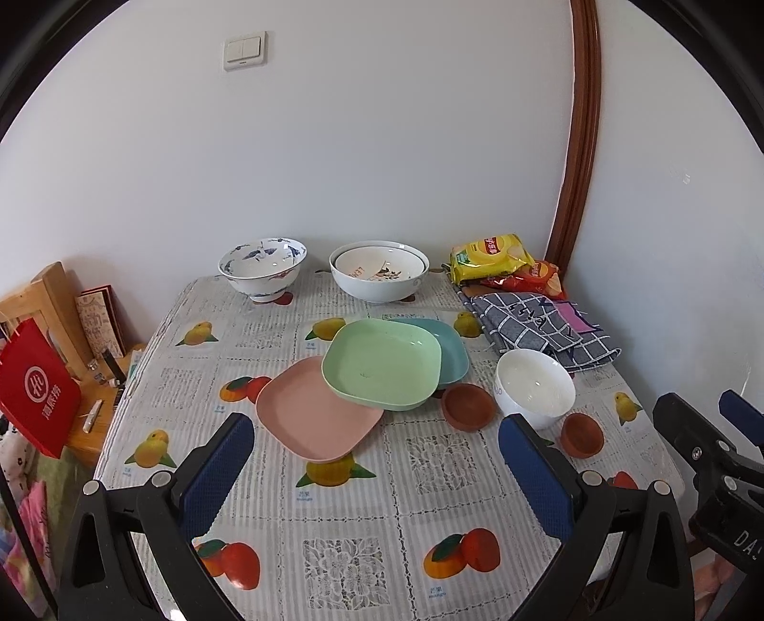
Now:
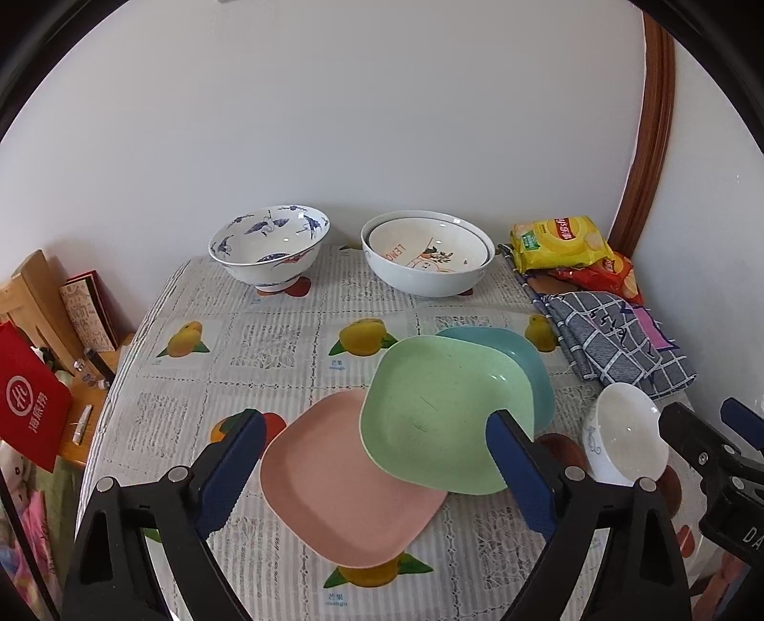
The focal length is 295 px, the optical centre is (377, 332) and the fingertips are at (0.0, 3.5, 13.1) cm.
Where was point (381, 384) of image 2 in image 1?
[336, 350]
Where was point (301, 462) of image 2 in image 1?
[284, 402]
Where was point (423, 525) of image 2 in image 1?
[367, 431]
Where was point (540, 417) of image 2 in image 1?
[455, 373]
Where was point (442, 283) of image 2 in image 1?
[388, 291]
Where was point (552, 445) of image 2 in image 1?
[465, 392]
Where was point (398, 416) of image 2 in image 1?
[348, 369]
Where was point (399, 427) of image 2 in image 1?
[349, 375]
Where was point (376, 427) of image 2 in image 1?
[333, 371]
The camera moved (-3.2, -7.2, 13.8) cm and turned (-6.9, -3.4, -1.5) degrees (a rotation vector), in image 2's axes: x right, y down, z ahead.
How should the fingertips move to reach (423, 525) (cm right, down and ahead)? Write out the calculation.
Same point in image 1: (367, 431)
Lens distortion: too large to triangulate
Estimated depth ≈ 18.9 cm
Right of the camera ≈ 3.5 cm
Down from the camera ≈ 14.7 cm
From the fingertips = (right, down, depth) - fingertips = (3.5, 14.7, 18.9) - (0.0, 3.5, 13.1) = (3.5, 11.2, 5.8) cm
Between the fingers? no
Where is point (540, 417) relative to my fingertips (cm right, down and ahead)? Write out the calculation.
Same point in image 1: (455, 373)
Lens distortion: too large to triangulate
Estimated depth ≈ 25.6 cm
Right of the camera ≈ 16.5 cm
Down from the camera ≈ 8.6 cm
From the fingertips = (right, down, depth) - fingertips = (16.5, 8.6, 25.6) - (0.0, 3.5, 13.1) = (16.5, 5.1, 12.5) cm
Between the fingers? no
